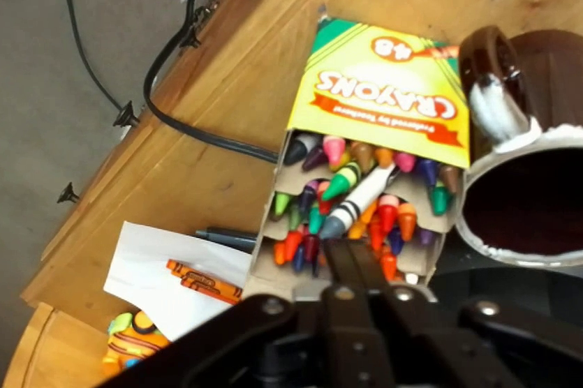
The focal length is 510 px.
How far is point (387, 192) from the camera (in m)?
0.213
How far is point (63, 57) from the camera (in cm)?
135.6
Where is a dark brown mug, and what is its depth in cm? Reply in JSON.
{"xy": [566, 182], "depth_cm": 23.3}
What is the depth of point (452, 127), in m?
0.214
